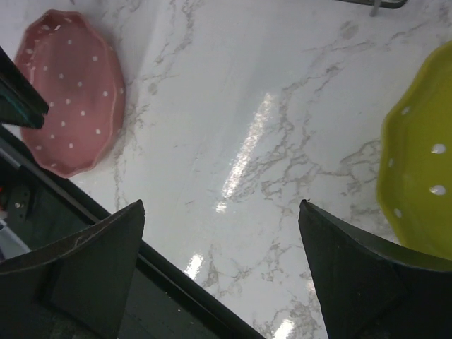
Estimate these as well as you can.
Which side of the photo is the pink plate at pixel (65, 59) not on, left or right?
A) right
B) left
A
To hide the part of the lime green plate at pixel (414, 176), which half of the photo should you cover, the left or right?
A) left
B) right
B
